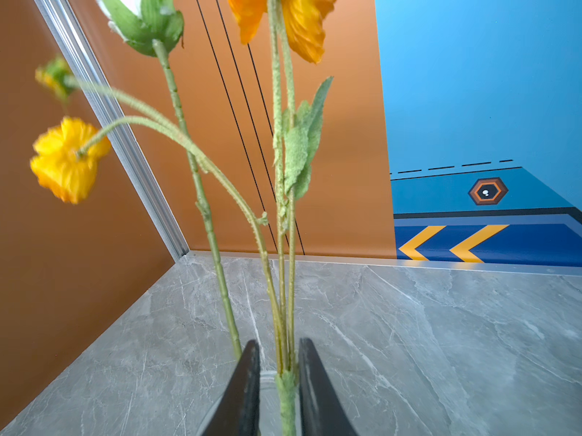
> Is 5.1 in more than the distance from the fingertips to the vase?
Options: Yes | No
No
